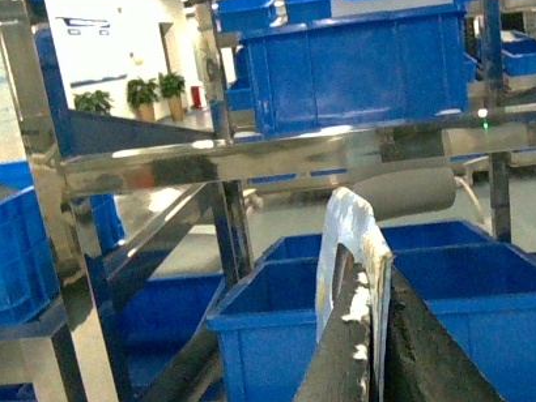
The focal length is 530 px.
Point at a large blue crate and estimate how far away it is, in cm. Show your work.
Position in the image: (405, 54)
Edge pixels: (251, 83), (461, 58)
Span in the image = sqrt((461 - 251)^2 + (83 - 58)^2) = 211 px
Real span: about 31.9 cm
Distance = focal length * real span / span in the image = 530 * 31.9 / 211 = 80.1 cm
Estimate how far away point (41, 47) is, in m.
0.51
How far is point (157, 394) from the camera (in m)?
0.79
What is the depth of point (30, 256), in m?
0.67
